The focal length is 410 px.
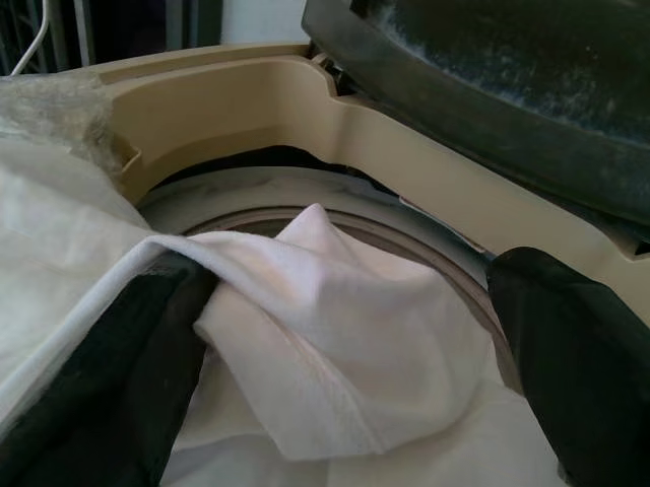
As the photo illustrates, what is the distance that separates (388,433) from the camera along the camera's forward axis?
0.09m

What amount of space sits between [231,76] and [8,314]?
0.33 metres

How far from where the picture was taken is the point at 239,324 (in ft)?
0.27

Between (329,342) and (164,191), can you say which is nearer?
(329,342)

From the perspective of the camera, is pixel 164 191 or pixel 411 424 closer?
pixel 411 424

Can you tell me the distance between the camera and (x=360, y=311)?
92 mm

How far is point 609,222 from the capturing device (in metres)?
0.32

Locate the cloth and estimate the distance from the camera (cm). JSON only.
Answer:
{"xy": [305, 305], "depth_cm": 8.2}

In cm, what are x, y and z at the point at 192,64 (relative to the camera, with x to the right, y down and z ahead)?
(-11.4, -14.9, 35.1)

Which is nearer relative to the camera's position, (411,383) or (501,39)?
(411,383)

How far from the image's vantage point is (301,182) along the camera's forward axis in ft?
1.61

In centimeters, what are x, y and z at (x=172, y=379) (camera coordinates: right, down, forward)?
(-2.6, 2.4, 7.0)

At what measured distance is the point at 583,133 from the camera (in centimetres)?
31.0

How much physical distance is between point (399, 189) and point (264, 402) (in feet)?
1.17

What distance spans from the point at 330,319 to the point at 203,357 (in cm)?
2.7

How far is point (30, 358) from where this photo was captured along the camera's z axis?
0.07 m

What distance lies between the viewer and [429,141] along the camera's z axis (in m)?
0.38

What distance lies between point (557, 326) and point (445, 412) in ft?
0.14
